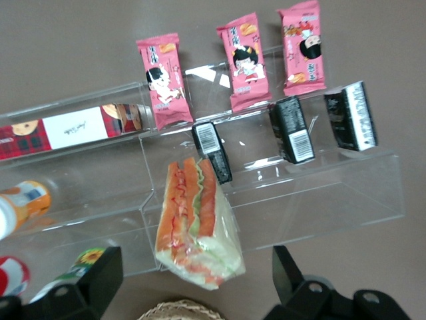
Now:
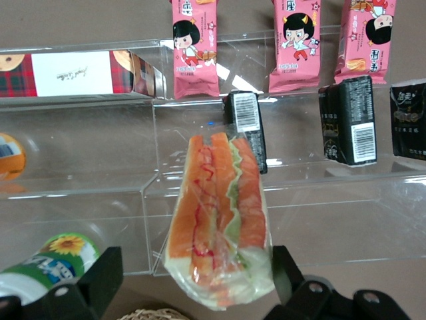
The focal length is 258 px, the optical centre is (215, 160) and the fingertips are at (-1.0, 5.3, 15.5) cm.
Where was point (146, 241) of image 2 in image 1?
[150, 245]
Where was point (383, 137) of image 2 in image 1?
[328, 133]
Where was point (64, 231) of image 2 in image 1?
[89, 247]
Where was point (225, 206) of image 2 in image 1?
[191, 214]
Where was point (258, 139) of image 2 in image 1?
[220, 156]
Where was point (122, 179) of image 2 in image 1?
[126, 201]
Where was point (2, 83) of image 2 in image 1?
[24, 144]
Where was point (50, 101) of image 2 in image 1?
[61, 149]
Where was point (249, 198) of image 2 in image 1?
[206, 205]
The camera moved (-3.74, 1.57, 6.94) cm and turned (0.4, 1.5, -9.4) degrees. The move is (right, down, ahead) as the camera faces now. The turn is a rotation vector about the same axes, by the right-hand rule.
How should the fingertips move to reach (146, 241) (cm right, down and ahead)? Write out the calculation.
Same point in image 1: (150, 245)
Lens distortion: small
With the camera's turn undone = (150, 245) rotated by (-0.4, -1.5, 9.4) degrees = (129, 235)
Shift in x = 129 - 146 = -17 px
Pixels from centre = 129 - 215 = -86 px
Depth = (focal length · move right - pixels from centre · move ahead) / shift = (258 · (-3.74) - (-86) · 6.94) / (-17) = (-964.92 - (-596.84)) / (-17) = -368.08 / (-17) = 21.7 cm
Right of the camera = (x - centre x) · depth / focal length = (146 - 215) · 21.7 / 258 = -5.8 cm
Down from the camera = (y - centre y) · depth / focal length = (241 - 160) · 21.7 / 258 = 6.8 cm
Offset = (right, down, depth) - fingertips = (-5.8, 6.8, 21.7) - (-1.0, 5.3, 15.5) = (-4.8, 1.5, 6.2) cm
Between the fingers? no
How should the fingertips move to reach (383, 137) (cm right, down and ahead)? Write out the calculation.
Same point in image 1: (328, 133)
Lens distortion: small
With the camera's turn undone = (328, 133) rotated by (-0.4, -1.5, 9.4) degrees = (323, 153)
Shift in x = 323 - 383 = -60 px
Pixels from centre = 323 - 215 = 108 px
Depth = (focal length · move right - pixels from centre · move ahead) / shift = (258 · (-3.74) - 108 · 6.94) / (-60) = (-964.92 - 749.52) / (-60) = -1714.44 / (-60) = 28.6 cm
Right of the camera ≈ 18.8 cm
Down from the camera ≈ -2.6 cm
Offset = (right, down, depth) - fingertips = (18.8, -2.6, 28.6) - (-1.0, 5.3, 15.5) = (19.8, -7.9, 13.1) cm
Between the fingers? no
